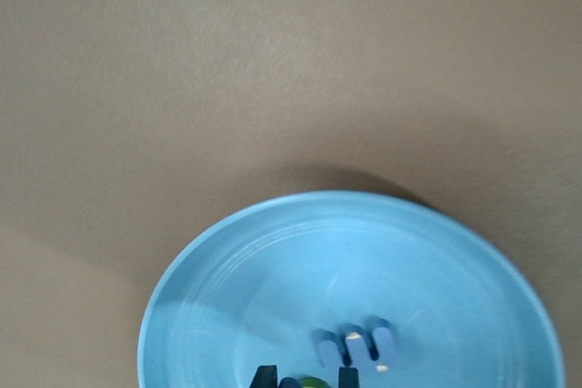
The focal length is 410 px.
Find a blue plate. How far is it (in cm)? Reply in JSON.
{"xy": [297, 266], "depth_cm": 19.6}
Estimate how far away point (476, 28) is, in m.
0.166
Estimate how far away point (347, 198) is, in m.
0.165
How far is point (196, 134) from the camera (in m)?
0.190
